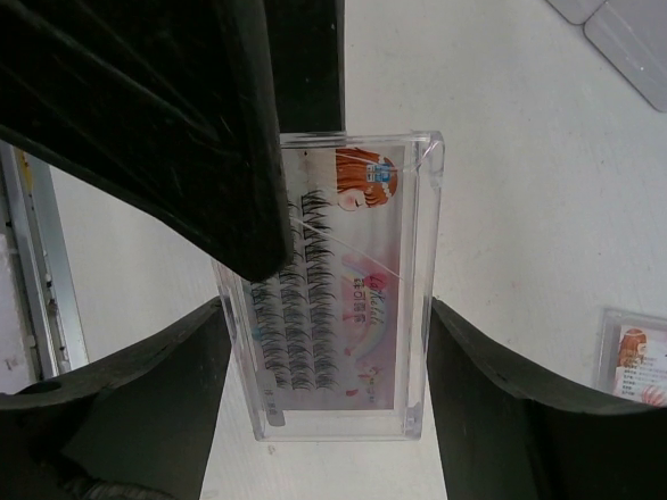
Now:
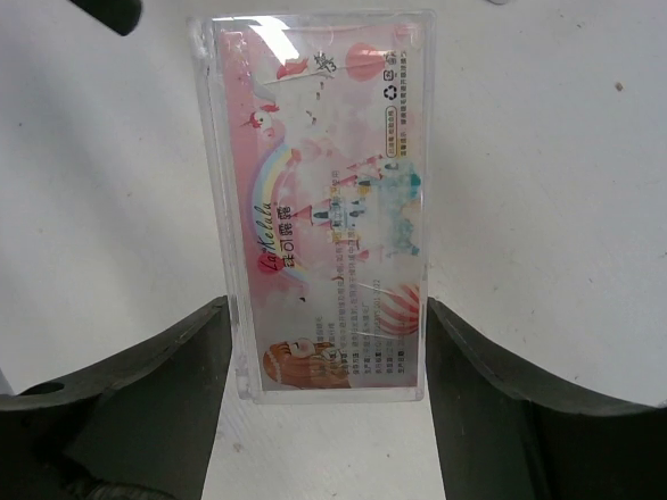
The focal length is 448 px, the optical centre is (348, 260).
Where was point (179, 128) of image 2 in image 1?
hidden
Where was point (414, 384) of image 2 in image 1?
moved
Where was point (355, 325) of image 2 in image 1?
hidden
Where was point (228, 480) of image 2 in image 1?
[252, 477]
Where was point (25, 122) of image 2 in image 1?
hidden
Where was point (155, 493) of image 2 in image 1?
on the gripper
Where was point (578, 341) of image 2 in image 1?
hidden
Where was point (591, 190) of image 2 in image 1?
out of view
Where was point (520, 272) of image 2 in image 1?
[591, 377]
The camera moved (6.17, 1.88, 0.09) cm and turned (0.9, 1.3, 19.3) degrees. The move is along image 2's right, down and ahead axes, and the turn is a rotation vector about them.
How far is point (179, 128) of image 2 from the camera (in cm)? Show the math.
Same point in image 1: hidden, so can't triangulate
Depth by eye ~ 31.9 cm
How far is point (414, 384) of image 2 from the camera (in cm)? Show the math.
Same point in image 1: it moved, so can't triangulate
Depth by eye ~ 14.3 cm
